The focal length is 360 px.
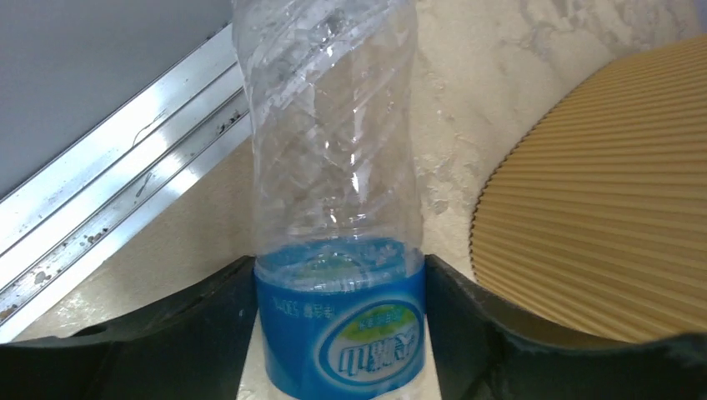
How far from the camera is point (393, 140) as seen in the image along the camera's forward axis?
0.166 metres

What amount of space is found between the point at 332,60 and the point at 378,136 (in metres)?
0.037

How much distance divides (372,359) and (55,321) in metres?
0.118

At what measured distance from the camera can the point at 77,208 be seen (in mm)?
133

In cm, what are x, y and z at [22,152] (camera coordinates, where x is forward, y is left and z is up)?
(12.4, 11.8, 1.8)

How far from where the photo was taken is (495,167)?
19.8cm

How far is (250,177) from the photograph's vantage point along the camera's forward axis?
151 mm

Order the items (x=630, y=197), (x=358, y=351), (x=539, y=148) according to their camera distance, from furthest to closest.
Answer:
1. (x=539, y=148)
2. (x=630, y=197)
3. (x=358, y=351)

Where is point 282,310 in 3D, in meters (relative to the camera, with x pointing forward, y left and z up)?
(0.114, 0.024, -0.034)

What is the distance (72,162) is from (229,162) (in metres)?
0.055

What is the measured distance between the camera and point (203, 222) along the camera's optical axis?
0.479ft

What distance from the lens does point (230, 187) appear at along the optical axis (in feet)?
0.486

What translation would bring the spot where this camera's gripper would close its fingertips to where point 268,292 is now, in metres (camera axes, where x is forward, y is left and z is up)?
(-0.030, 0.023, -0.006)

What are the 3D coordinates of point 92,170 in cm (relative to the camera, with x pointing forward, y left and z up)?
(13.3, 10.0, 1.3)

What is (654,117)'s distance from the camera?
0.482 feet

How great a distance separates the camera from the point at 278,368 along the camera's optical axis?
11.9 centimetres

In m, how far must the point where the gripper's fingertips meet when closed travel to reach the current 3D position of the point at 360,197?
0.029

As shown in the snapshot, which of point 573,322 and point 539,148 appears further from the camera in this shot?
point 539,148

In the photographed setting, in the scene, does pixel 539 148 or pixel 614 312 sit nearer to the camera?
pixel 614 312

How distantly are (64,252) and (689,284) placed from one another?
0.695ft

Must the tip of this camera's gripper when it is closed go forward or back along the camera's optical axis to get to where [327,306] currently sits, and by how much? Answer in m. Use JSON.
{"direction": "back", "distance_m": 0.039}

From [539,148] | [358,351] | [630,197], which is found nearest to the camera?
[358,351]

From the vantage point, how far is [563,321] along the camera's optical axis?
146 millimetres

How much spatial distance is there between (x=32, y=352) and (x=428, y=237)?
16.3 centimetres

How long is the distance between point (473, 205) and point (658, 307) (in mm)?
94

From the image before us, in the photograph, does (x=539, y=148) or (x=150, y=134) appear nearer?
(x=150, y=134)

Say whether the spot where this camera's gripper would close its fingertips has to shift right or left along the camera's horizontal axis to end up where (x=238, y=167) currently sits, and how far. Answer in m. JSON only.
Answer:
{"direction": "left", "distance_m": 0.042}
